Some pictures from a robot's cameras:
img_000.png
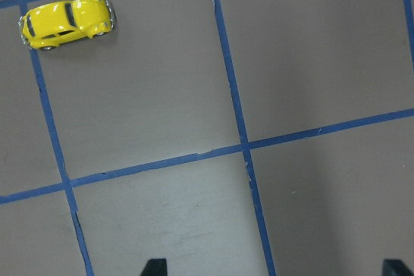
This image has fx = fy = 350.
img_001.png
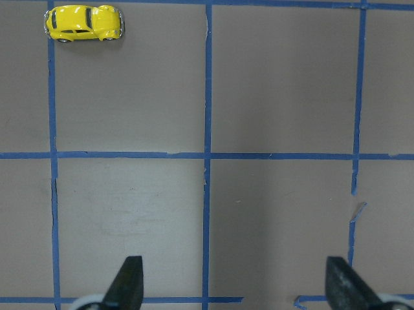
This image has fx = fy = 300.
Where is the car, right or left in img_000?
left
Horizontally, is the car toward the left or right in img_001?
left
